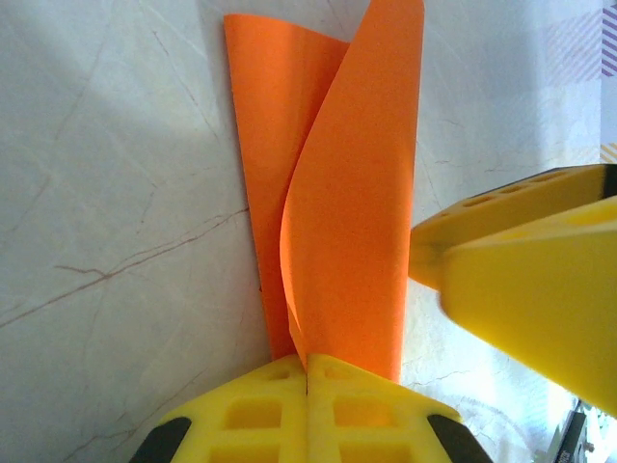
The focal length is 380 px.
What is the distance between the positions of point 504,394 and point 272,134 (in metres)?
0.222

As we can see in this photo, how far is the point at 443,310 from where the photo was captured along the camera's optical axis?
80mm

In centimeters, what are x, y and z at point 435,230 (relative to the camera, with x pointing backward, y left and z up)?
(-11.3, -4.0, 0.1)

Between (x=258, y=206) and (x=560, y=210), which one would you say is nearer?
(x=258, y=206)

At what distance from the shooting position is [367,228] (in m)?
0.096

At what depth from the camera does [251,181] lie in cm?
8.3

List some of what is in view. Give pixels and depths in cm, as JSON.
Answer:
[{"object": "orange sheet", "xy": [347, 222], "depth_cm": 9.4}]

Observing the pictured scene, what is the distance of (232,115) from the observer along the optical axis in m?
0.081

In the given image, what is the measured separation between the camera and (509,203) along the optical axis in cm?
11.2

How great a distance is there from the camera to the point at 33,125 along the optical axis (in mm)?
56

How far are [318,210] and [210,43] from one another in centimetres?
4.3

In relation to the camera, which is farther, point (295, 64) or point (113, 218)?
point (295, 64)

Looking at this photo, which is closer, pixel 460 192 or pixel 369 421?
pixel 369 421

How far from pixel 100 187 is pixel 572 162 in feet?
1.313

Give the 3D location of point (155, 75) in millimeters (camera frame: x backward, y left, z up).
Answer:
(-69, 27, 29)

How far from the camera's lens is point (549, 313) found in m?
0.064

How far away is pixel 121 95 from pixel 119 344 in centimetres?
4.3

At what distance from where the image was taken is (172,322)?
0.073 meters
